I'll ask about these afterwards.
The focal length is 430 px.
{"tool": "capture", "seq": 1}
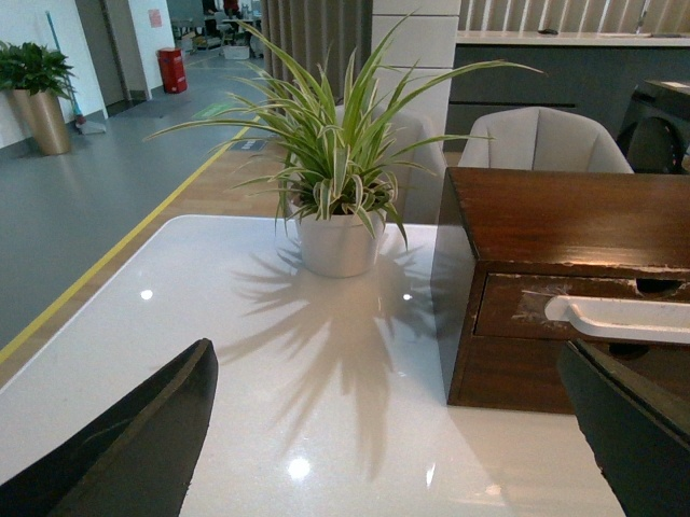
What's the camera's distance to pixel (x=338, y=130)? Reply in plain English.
Somewhere near 57.3 cm.
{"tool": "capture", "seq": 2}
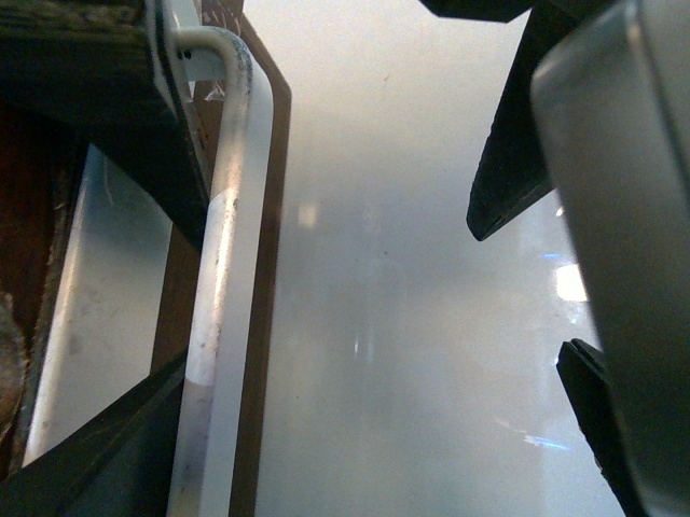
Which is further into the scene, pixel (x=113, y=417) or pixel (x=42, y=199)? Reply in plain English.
That would be pixel (x=42, y=199).
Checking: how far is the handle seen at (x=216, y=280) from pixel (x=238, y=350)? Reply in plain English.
About 1.6 cm, straight-line.
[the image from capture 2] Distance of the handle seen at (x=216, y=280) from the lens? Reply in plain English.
Roughly 8.4 cm.
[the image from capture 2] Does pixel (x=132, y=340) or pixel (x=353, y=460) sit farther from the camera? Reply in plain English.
Probably pixel (x=353, y=460).
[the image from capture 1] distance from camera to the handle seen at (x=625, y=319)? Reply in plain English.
About 40.1 cm from the camera.
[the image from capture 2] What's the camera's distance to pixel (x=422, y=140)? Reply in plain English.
Close to 26.8 cm.
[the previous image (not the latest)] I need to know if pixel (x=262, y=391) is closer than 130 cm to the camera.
yes
